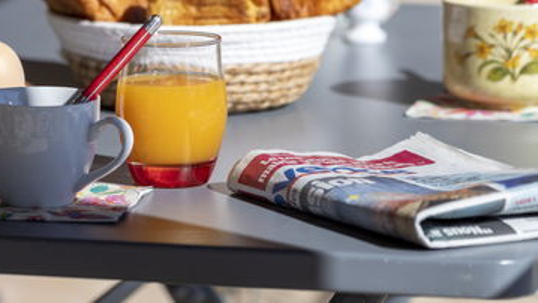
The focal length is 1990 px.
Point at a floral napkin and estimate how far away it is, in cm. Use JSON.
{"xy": [75, 212], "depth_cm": 125.1}
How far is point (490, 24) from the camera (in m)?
1.503
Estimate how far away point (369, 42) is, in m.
1.888
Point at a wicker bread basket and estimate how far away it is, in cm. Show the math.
Position in the image: (243, 56)
Endpoints: (60, 44), (318, 62)
Size in pixels = √((318 - 60)² + (62 - 44)²) = 259 px
Real size ≈ 19.9 cm
Distance = focal length × real size / size in pixels = 1990 × 19.9 / 259 = 152.9 cm
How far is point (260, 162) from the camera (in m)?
1.298
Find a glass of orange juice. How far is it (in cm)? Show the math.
Position in the image: (174, 108)
Endpoints: (170, 186), (179, 32)
Size in pixels = √((179 - 170)² + (186 - 32)²) = 154 px
Real size ≈ 10.3 cm
Distance = focal length × real size / size in pixels = 1990 × 10.3 / 154 = 133.1 cm
